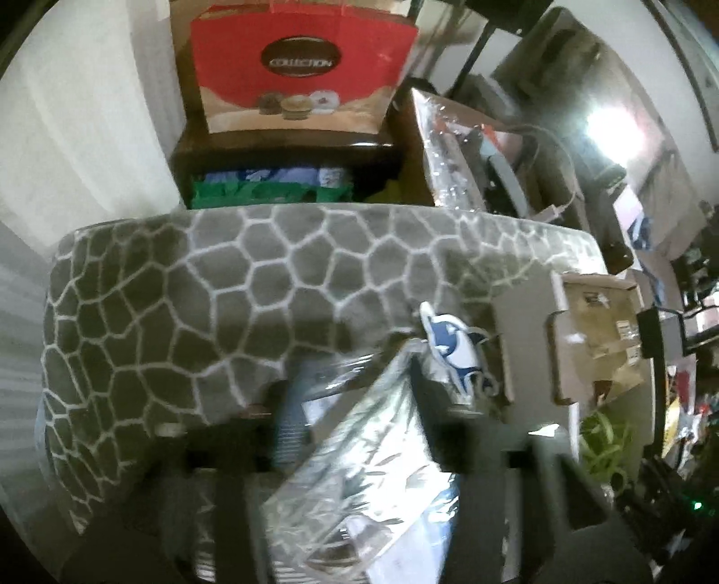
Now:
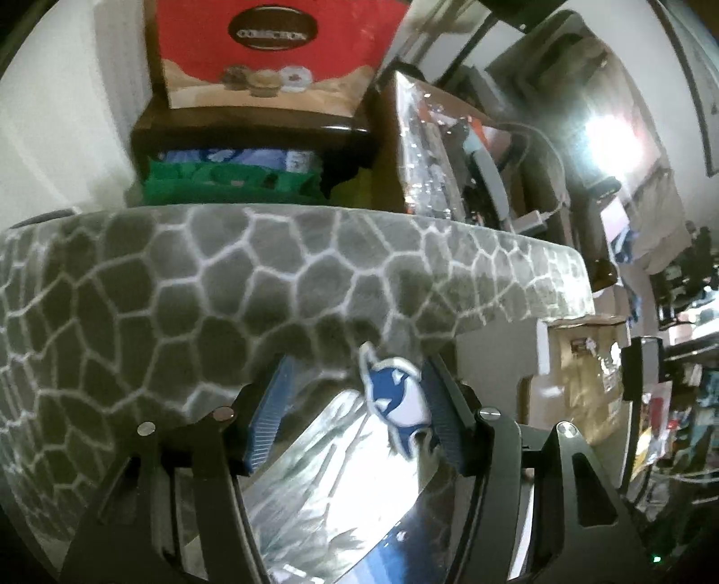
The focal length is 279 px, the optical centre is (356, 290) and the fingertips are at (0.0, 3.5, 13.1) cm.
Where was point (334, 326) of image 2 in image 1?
[399, 292]
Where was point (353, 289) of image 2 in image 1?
[410, 264]
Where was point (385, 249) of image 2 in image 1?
[430, 234]
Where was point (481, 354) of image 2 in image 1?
[513, 308]
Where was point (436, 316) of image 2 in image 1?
[474, 285]
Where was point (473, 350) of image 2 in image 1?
[507, 307]
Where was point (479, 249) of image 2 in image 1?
[502, 233]
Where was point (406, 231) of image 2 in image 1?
[443, 220]
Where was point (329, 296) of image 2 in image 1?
[391, 270]
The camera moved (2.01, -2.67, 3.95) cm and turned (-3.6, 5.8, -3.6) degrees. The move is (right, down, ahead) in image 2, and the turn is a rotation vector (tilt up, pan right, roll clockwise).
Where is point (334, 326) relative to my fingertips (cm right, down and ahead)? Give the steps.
Match in image 1: (399, 292)
Lens distortion: small
Corrected for the turn = (399, 292) rotated by (3.6, -5.8, 3.6) degrees = (371, 276)
Shift in y = 276 - 326 = -50 px
Pixels from centre = 276 - 290 = -14 px
Depth = (focal length · move down - pixels from centre · move ahead) / shift = (279 · (-2.67) - (-14) · 3.95) / (-50) = (-744.93 - (-55.3)) / (-50) = -689.63 / (-50) = 13.8 cm
Right of the camera = (x - centre x) · depth / focal length = (334 - 356) · 13.8 / 279 = -1.1 cm
Down from the camera = (y - centre y) · depth / focal length = (326 - 290) · 13.8 / 279 = 1.8 cm
From the fingertips = (right, down, depth) - fingertips = (-1.1, 1.8, 13.8) - (0.0, 3.5, 13.1) = (-1.1, -1.7, 0.7) cm
If I closed now, would that point be between the fingertips? maybe
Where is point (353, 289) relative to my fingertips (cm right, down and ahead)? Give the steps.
Match in image 1: (410, 264)
Lens distortion: small
Corrected for the turn = (410, 264) rotated by (3.6, -5.8, 3.6) degrees = (384, 249)
Shift in y = 249 - 289 = -40 px
Pixels from centre = 249 - 290 = -41 px
Depth = (focal length · move down - pixels from centre · move ahead) / shift = (279 · (-2.67) - (-41) · 3.95) / (-40) = (-744.93 - (-161.95)) / (-40) = -582.98 / (-40) = 14.6 cm
Right of the camera = (x - centre x) · depth / focal length = (353 - 356) · 14.6 / 279 = -0.2 cm
Down from the camera = (y - centre y) · depth / focal length = (289 - 290) · 14.6 / 279 = -0.1 cm
From the fingertips = (right, down, depth) - fingertips = (-0.2, -0.1, 14.6) - (0.0, 3.5, 13.1) = (-0.2, -3.6, 1.5) cm
If I closed now, would that point be between the fingertips? no
